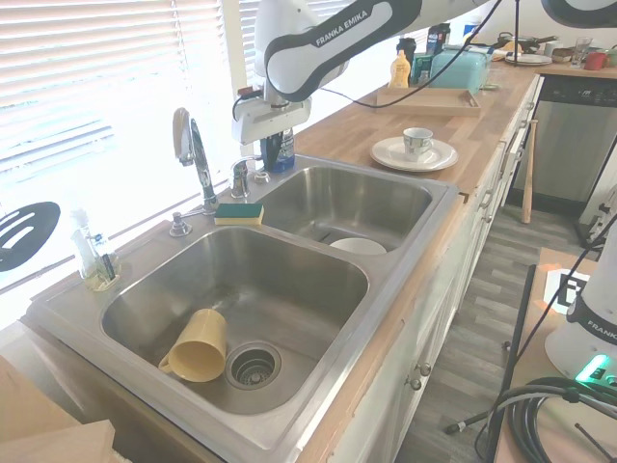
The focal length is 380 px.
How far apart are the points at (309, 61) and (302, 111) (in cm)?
26.3
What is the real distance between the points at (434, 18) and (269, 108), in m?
0.341
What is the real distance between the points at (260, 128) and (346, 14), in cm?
29.8
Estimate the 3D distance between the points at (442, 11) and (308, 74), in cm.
19.9
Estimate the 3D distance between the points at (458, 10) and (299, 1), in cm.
26.4
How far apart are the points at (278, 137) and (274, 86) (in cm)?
22.3
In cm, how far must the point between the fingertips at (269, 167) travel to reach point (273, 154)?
3.9
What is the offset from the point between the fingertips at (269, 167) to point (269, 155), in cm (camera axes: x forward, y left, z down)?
-3.9, -0.4, -1.9
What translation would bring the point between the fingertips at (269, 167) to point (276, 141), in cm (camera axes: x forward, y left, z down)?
-4.9, -2.0, -4.8
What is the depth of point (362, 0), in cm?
50.1
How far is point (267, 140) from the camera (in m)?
0.801
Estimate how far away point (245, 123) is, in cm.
71.9
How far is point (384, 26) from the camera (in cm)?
50.5
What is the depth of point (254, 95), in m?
0.716
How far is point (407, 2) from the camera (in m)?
0.485
